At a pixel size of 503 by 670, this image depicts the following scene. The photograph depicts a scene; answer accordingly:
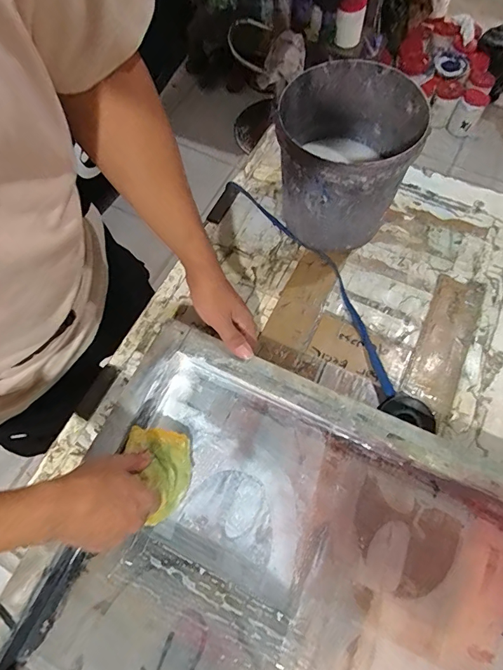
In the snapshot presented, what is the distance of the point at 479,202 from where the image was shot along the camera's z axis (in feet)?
2.22

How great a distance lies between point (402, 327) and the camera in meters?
0.59

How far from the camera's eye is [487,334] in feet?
1.93

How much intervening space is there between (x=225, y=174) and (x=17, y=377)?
1.51 metres

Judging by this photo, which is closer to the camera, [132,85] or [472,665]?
[132,85]

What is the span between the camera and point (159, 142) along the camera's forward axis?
400 millimetres

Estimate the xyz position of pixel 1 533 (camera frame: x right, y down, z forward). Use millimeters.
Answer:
(-203, 161, 331)

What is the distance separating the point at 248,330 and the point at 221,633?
0.35 meters

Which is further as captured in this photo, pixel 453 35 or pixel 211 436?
pixel 453 35

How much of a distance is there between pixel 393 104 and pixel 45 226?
1.573 ft

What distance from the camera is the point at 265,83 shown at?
55.08 inches

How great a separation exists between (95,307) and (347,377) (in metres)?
0.36

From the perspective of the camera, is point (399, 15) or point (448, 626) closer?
point (448, 626)

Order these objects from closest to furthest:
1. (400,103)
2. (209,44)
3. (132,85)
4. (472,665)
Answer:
(132,85)
(472,665)
(400,103)
(209,44)

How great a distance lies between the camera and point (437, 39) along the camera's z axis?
1.71m

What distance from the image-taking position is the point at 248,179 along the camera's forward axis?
70.7 cm

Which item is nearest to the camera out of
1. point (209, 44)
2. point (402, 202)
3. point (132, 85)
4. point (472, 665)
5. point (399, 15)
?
point (132, 85)

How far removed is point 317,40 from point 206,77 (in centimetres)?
58.5

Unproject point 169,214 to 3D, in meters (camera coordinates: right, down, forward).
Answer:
(-0.091, -0.133, 0.450)

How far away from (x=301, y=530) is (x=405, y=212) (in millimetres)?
517

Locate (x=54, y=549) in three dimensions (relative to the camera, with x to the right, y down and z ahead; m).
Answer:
(-0.220, 0.240, 0.455)

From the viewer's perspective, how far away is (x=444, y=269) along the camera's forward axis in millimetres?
629

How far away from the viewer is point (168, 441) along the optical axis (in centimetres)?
50.2
